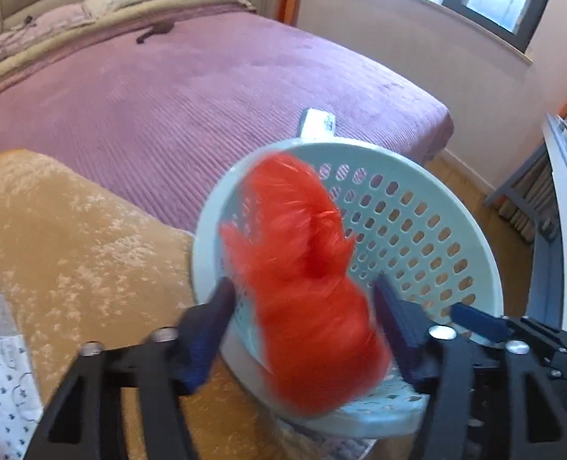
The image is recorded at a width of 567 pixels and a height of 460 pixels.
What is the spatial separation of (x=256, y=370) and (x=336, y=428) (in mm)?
55

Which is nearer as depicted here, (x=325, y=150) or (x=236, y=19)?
(x=325, y=150)

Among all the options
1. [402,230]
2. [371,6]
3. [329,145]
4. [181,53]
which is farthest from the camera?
[371,6]

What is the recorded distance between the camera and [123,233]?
0.14 metres

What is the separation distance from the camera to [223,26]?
1.01m

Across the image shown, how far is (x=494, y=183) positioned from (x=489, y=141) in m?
0.29

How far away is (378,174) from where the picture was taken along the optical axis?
283 millimetres

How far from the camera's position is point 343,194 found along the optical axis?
30.9 centimetres

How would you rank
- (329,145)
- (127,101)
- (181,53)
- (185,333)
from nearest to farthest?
(185,333) < (329,145) < (127,101) < (181,53)

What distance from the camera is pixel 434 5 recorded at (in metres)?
0.99

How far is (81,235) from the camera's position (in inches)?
5.18

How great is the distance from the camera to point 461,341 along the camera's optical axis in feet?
0.22

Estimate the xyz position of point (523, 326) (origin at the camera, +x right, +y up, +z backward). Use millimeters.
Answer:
(168, -74, -128)

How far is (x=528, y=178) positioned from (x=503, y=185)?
18.7cm

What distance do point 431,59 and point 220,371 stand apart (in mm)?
1815

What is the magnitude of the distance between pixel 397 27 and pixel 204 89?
144.6 cm

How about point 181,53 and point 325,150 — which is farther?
point 181,53

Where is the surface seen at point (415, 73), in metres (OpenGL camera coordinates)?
(0.820, 0.988, -1.362)

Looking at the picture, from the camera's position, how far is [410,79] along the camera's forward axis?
141.6 cm

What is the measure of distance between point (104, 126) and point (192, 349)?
612mm

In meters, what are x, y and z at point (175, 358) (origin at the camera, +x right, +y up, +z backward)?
(-0.034, -0.040, -0.073)

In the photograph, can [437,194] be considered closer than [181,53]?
Yes

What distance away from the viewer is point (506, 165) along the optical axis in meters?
1.23
